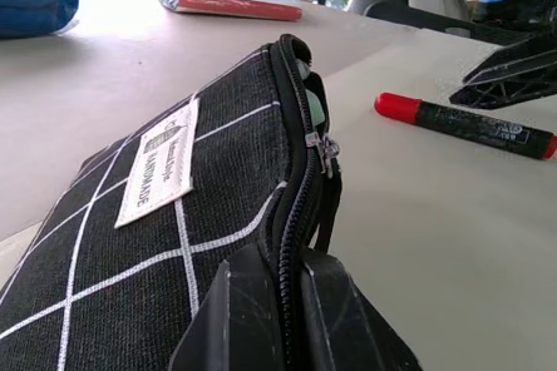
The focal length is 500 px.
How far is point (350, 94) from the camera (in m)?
0.392
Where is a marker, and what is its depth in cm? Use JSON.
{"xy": [528, 142], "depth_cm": 31.2}
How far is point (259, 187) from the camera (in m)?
0.118
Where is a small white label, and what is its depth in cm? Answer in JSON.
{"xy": [157, 182], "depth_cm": 14.9}
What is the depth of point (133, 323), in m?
0.109
